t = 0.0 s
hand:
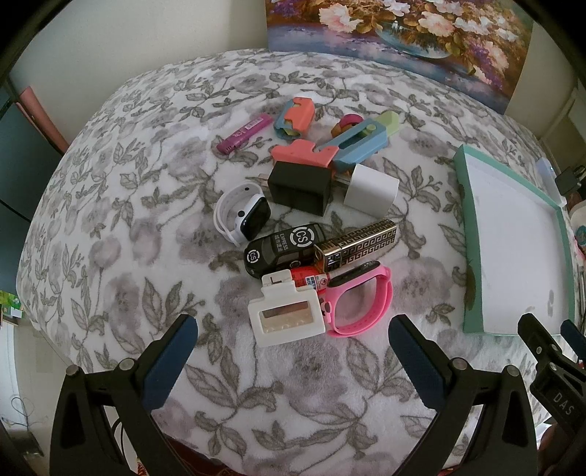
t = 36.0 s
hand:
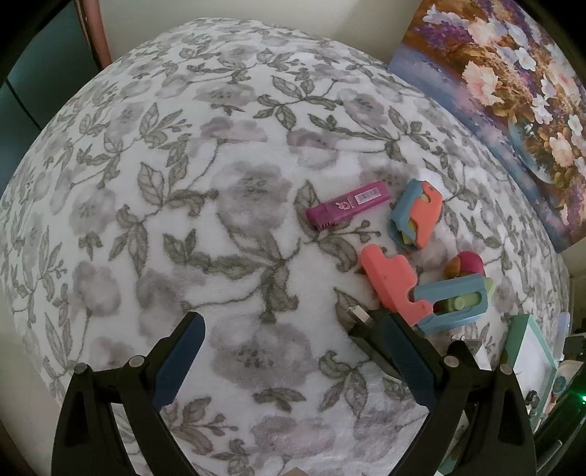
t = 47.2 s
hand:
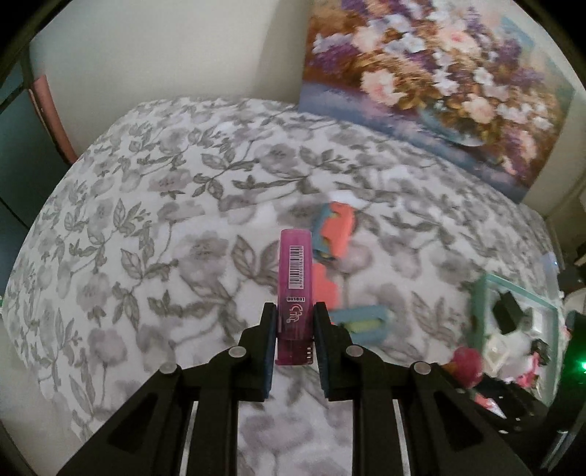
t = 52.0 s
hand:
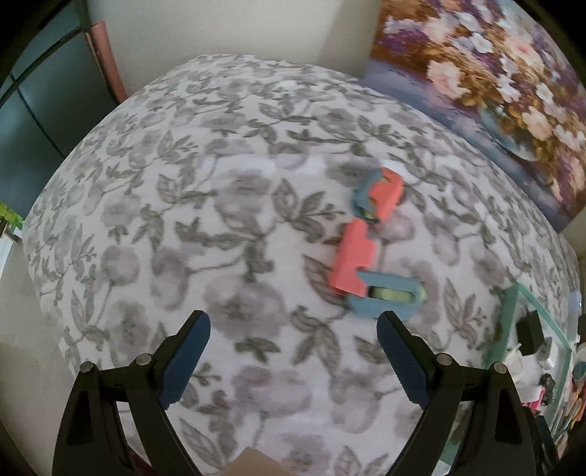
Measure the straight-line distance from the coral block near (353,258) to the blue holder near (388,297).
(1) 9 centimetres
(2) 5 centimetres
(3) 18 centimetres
2
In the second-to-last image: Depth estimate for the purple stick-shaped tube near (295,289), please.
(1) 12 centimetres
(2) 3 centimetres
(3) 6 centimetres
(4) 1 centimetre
1
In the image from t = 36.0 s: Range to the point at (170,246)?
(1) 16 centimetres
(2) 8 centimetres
1
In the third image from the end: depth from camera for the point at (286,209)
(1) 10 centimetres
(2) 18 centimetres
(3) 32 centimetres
2
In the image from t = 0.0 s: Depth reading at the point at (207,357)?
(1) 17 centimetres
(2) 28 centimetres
1
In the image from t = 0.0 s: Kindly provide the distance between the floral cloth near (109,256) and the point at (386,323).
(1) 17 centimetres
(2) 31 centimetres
2
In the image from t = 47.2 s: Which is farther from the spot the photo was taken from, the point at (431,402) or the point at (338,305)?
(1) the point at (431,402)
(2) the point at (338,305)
2
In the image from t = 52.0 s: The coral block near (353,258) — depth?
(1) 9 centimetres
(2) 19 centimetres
2
